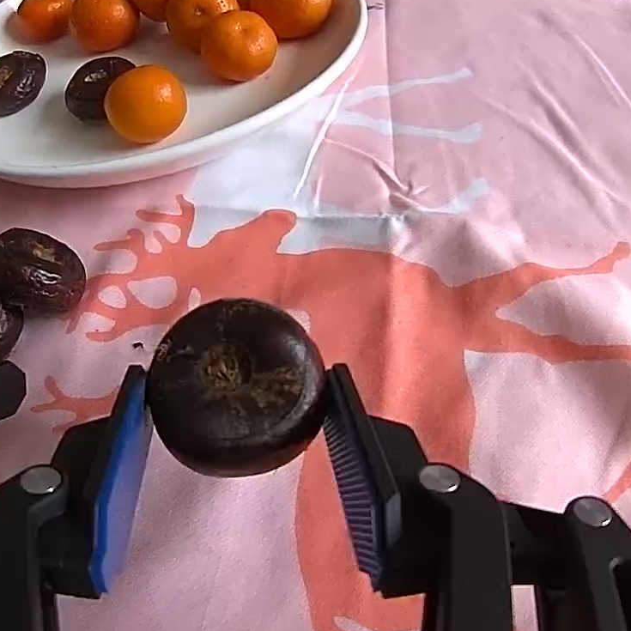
To put the pink printed cloth at (551, 249) dead centre, is aiming the camera a bit more to the left the correct fix?
Answer:
No
If a radar at the camera scanned the scene, which of the round dark red fruit at (237, 377) or the orange at (146, 102) would give the longer echo delay?
Answer:
The orange
Adding atmospheric haze in post, where far objects fade toward gray, which of the orange at (146, 102) or the round dark red fruit at (237, 377) would keep more of its original color?
Answer:
The round dark red fruit
Gust hitting the pink printed cloth at (551, 249) on its centre-facing side: would it move left or right in the photo?
Answer:
Right
